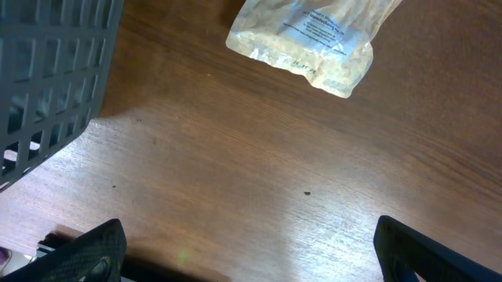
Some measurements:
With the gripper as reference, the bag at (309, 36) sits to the right.
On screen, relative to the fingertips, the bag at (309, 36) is higher.
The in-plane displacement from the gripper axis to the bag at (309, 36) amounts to 5 centimeters to the right and 6 centimeters up.
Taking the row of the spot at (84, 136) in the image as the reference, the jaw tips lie below it.
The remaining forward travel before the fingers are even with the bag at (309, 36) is 19 centimeters.
